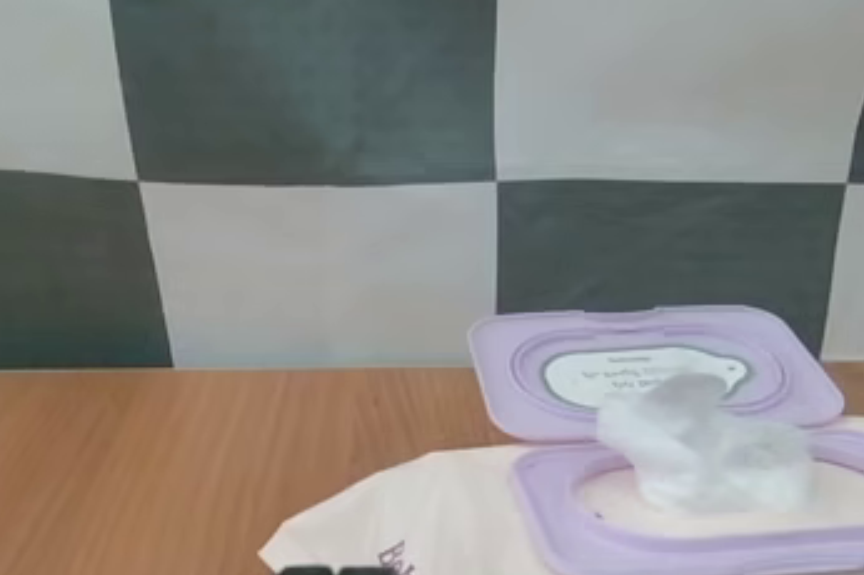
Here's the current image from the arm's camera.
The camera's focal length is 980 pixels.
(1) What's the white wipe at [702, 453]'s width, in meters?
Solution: Looks like 0.051 meters.
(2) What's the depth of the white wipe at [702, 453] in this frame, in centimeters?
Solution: Looks like 24.6 centimeters.
